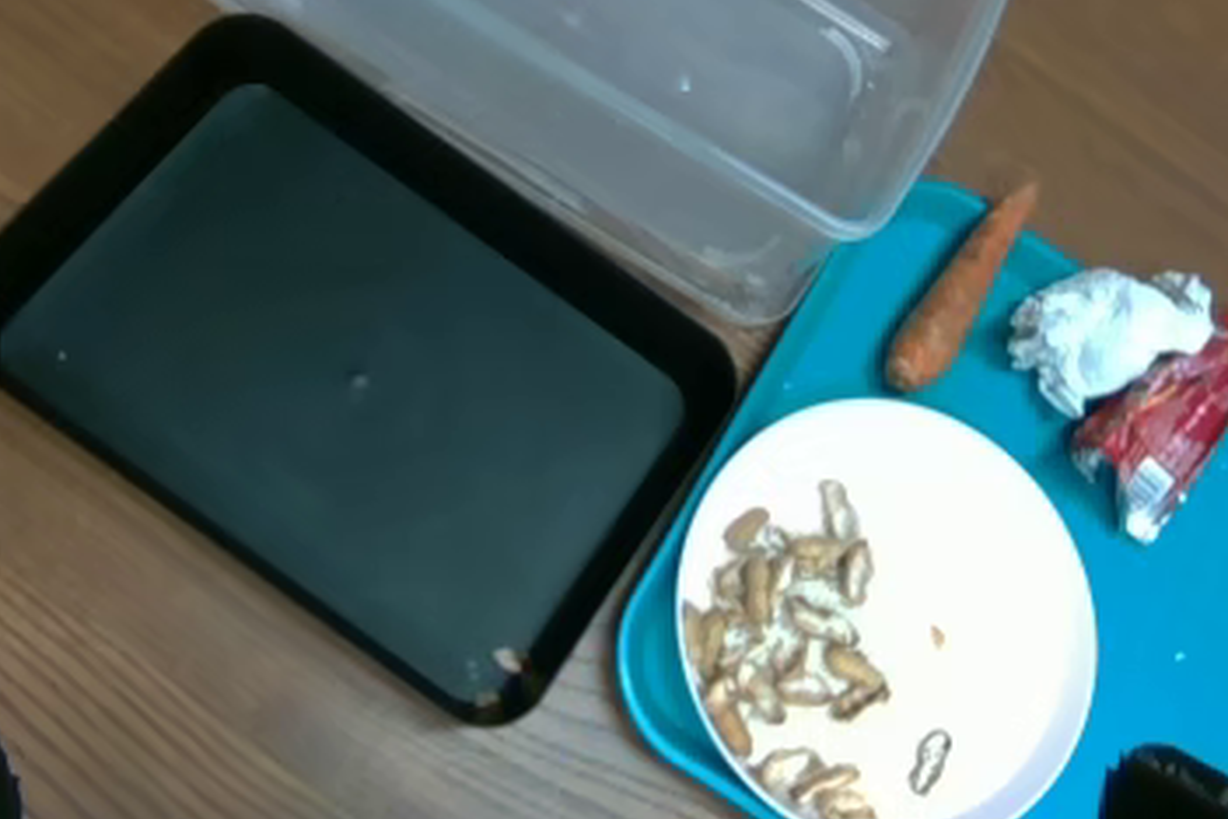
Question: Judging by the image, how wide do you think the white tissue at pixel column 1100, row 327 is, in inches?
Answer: 2.1 in

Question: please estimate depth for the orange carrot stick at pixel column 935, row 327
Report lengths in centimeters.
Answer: 50.8 cm

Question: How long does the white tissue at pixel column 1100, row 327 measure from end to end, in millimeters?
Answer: 89 mm

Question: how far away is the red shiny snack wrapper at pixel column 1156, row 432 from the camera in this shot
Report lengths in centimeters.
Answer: 51.5 cm

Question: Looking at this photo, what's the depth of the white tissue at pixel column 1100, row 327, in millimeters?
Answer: 511 mm

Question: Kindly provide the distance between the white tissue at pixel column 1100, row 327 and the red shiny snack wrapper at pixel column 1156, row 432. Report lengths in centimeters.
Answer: 5.5 cm

